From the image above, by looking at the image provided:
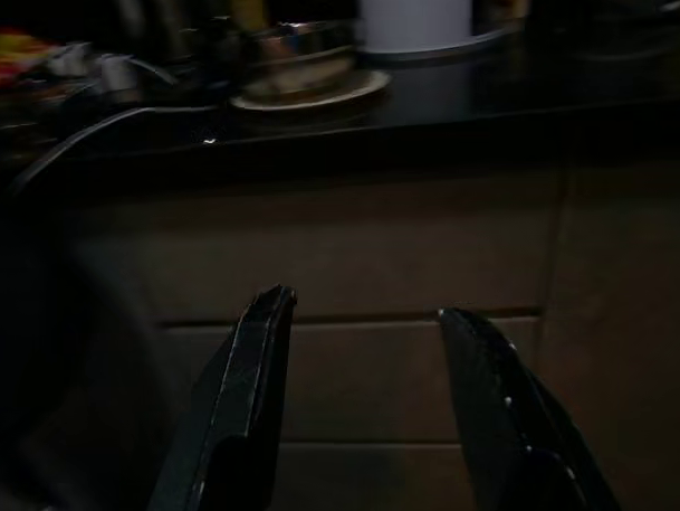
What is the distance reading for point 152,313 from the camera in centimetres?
58.9

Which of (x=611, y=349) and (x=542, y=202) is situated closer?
(x=542, y=202)

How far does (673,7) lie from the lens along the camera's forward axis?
0.714 m

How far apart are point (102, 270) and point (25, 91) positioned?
35.3cm

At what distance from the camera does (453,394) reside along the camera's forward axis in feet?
0.334

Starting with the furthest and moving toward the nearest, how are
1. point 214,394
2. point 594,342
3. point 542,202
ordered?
point 594,342 → point 542,202 → point 214,394

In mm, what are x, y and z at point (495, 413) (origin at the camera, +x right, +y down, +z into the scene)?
(27, 28, 80)

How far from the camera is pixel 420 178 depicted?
0.443 meters

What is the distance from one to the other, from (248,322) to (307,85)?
0.458 m

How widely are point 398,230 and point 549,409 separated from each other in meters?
0.407

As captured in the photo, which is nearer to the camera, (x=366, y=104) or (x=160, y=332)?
(x=366, y=104)

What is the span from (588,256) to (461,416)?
43.9cm

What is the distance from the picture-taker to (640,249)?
0.459 metres

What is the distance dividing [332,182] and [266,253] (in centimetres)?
11.7

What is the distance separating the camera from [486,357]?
0.083 meters

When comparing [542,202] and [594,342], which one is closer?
[542,202]

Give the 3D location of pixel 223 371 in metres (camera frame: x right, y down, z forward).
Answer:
(-0.020, 0.020, 0.077)

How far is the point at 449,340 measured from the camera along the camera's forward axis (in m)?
0.102

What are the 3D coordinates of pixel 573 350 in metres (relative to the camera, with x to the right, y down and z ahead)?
(0.278, 0.113, 0.540)

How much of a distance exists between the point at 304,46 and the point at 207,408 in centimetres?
47.9

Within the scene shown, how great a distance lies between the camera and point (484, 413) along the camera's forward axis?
0.085 meters

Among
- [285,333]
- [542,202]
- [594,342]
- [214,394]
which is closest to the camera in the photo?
[214,394]

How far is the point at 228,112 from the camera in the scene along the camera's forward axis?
519 millimetres
